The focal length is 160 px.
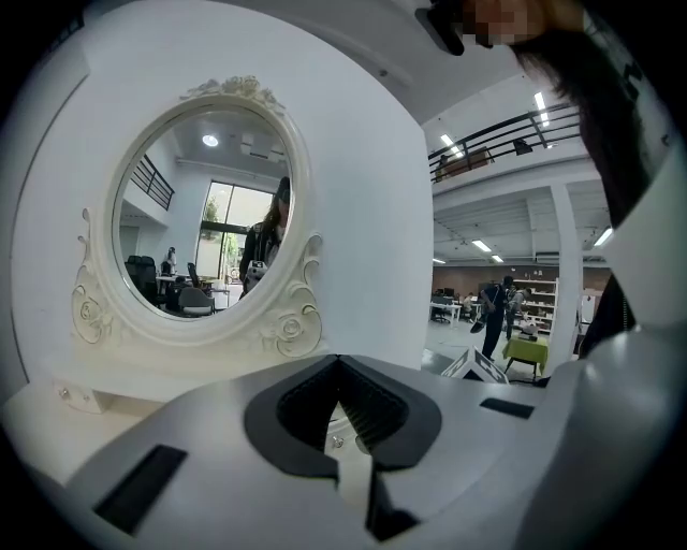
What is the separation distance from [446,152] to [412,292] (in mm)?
3534

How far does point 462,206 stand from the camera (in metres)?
2.229

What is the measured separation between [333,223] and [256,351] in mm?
383

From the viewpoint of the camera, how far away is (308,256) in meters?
0.380

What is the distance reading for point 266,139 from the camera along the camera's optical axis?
0.335 m

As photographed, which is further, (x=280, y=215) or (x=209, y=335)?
(x=280, y=215)

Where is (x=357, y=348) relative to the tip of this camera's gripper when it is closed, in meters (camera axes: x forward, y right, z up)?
(0.389, 0.048, -0.189)

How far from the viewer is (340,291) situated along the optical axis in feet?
1.523

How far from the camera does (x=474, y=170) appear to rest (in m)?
1.755

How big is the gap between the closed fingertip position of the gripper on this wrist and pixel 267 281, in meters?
0.276

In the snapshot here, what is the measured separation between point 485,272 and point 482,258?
0.503 m

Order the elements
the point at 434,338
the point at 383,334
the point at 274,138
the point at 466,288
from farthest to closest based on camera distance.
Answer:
the point at 466,288, the point at 434,338, the point at 383,334, the point at 274,138

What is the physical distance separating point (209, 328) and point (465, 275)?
671.4 centimetres

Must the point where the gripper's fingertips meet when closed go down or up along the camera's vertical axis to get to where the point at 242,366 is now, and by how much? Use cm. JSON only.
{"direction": "down", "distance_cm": 15.6}

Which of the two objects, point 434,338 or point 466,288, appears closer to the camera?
point 434,338

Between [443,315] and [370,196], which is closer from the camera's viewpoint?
[370,196]

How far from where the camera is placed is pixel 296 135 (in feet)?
1.115

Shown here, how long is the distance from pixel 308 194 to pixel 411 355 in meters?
0.755

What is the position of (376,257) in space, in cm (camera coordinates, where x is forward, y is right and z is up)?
(52.9, 11.8, 5.8)

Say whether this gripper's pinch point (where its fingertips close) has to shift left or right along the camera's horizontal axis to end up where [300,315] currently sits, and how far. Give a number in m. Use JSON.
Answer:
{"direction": "left", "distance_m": 0.107}

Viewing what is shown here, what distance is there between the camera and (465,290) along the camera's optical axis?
4.868 meters

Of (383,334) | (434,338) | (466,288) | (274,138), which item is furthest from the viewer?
(466,288)

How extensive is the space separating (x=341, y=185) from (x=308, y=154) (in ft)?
0.435

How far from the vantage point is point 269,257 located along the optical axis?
13.85 inches

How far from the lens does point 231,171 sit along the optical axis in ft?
1.064

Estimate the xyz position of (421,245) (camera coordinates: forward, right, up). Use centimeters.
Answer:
(67.1, 35.8, 13.0)

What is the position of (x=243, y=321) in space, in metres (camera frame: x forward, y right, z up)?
(0.303, -0.205, -0.099)
